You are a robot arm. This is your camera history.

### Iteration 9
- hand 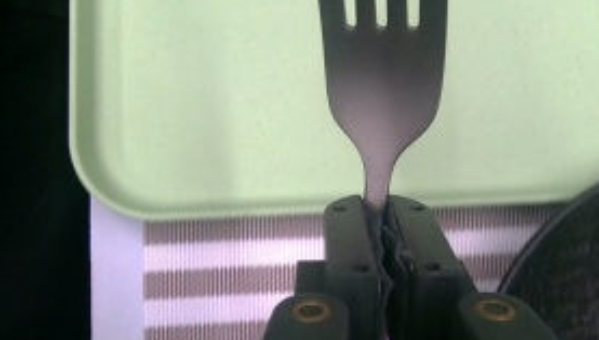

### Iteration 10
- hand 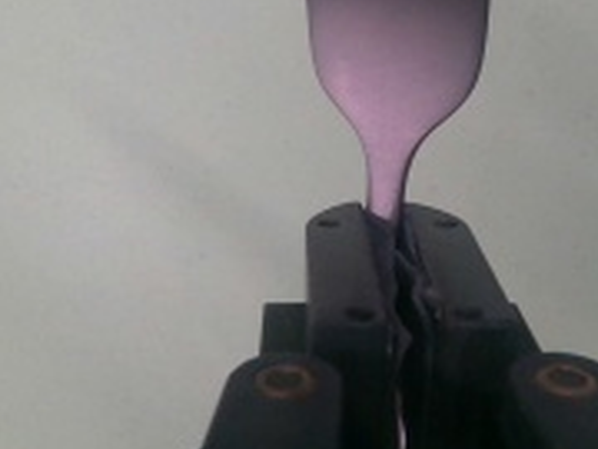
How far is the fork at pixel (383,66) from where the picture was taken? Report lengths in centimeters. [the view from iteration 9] 10.5cm.
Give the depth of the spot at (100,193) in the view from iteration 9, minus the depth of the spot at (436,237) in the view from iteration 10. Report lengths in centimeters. 9.6cm.
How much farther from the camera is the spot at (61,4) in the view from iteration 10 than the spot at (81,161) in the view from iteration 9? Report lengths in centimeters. 3.2cm.
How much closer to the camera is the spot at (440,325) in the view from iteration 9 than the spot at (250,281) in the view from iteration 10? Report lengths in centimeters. 12.9cm.
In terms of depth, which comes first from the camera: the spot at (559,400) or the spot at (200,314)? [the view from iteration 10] The spot at (559,400).
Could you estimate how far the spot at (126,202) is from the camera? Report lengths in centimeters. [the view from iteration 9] 19.8cm.
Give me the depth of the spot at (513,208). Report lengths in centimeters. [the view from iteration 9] 20.3cm.
